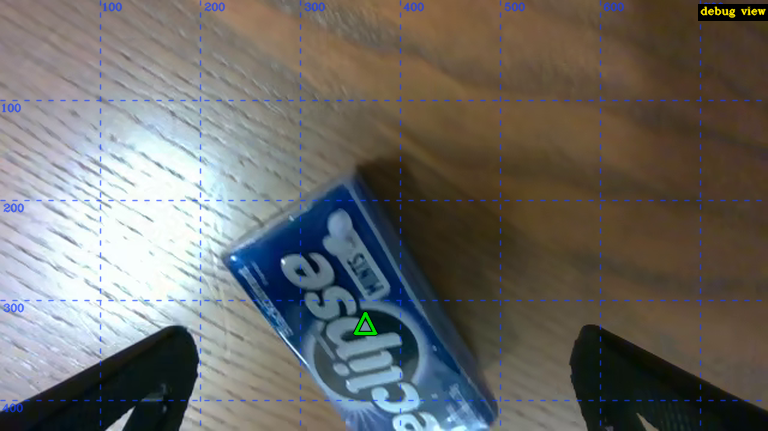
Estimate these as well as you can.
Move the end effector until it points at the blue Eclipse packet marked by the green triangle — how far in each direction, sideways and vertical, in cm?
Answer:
Left by 0.4 cm; up by 0.7 cm
